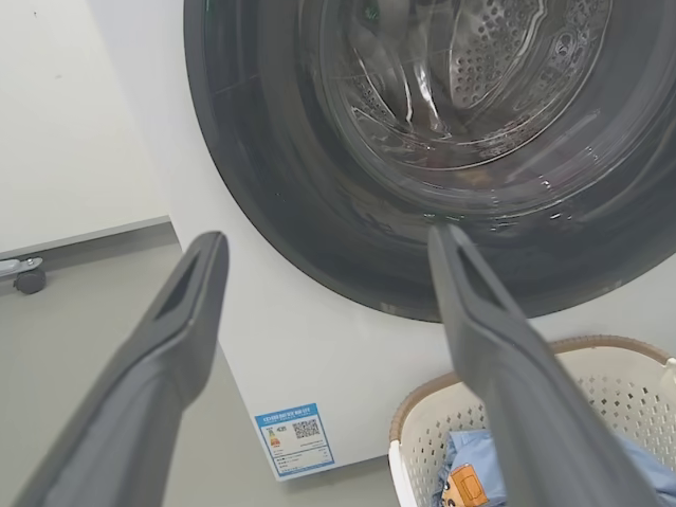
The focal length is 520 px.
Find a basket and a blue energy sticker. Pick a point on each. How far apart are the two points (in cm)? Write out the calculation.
Basket: pixel (625, 373), depth ≈ 53.1 cm
Blue energy sticker: pixel (291, 429), depth ≈ 56.3 cm
Difference across the image ≈ 35.4 cm
Depth difference = 56.3 − 53.1 = 3.2 cm
Distance = √(difference across the image² + depth difference²) = √(35.4² + 3.2²) = 35.5 cm
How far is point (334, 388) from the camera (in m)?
0.541
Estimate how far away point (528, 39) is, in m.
0.461
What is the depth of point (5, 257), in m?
1.129
